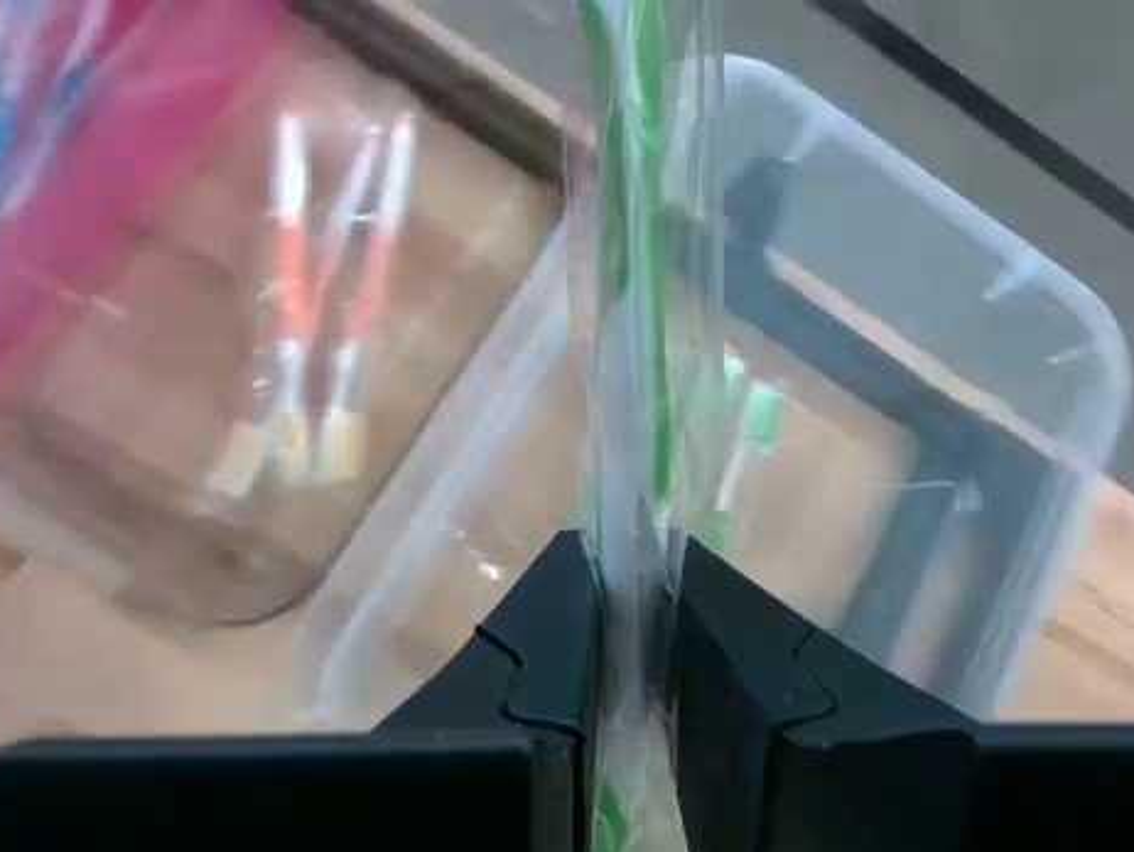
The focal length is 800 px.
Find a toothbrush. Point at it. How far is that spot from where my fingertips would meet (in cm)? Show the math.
Where the fingertips would meet: at (640, 573), depth ≈ 10.9 cm
Toothbrush: at (347, 408), depth ≈ 34.9 cm
Forward = object depth − fingertip depth = 34.9 − 10.9 = 24.0 cm
Right of the fingertips ≈ -10.4 cm
Down from the fingertips ≈ -3.0 cm
Total distance = √(forward² + right² + down²) = √(24.0² + (-10.4)² + (-3.0)²) = 26.3 cm
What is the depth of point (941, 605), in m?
0.396
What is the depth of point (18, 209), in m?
0.335
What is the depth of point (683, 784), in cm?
8.7
